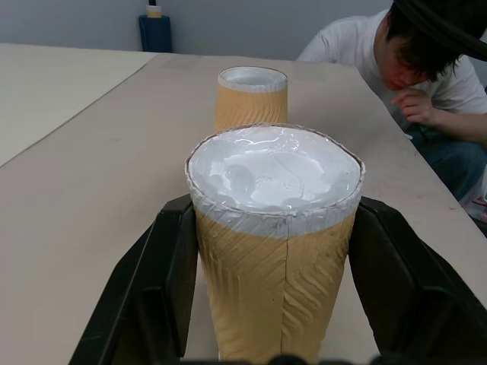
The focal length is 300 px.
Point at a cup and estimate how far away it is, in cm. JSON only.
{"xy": [276, 188], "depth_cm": 8.0}
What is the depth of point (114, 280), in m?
0.064
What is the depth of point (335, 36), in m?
0.862
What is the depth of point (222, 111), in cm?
22.1
